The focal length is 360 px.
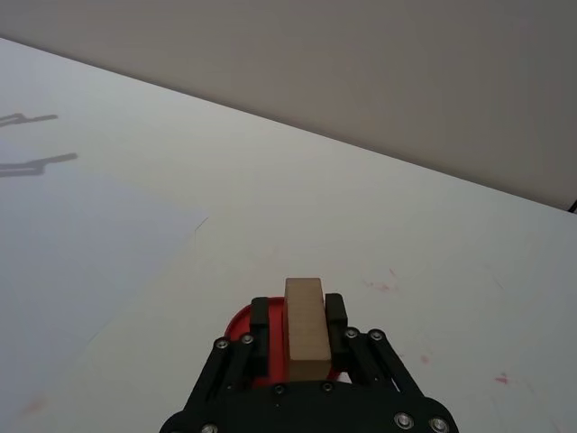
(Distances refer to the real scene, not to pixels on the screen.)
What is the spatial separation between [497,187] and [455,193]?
0.057 metres

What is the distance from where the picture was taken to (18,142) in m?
0.320

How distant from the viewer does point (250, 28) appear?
373 millimetres

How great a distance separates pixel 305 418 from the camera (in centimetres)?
9.8

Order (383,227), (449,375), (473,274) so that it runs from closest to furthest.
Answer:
(449,375), (473,274), (383,227)

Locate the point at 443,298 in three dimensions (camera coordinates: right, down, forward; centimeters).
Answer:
(10.4, 5.5, 23.9)

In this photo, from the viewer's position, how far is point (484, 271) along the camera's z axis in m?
0.264

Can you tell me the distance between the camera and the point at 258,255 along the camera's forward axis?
250 mm

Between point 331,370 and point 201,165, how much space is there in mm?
232

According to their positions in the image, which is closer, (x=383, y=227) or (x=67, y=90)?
(x=383, y=227)

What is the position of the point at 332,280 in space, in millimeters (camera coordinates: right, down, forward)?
(28, 43, 240)

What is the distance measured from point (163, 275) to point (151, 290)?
1.3cm

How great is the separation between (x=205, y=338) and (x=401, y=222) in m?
0.184

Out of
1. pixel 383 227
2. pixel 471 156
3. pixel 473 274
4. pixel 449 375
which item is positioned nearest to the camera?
pixel 449 375

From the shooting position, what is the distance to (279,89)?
0.397 meters

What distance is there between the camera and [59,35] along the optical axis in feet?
1.576

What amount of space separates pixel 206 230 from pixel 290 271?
2.81 inches

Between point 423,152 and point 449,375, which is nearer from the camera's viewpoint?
point 449,375

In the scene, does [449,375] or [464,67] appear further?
[464,67]

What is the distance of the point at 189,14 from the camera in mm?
391

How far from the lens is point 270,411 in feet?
0.330

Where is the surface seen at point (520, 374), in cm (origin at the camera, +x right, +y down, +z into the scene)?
(13.1, 9.0, 20.0)

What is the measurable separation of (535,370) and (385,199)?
0.543 ft
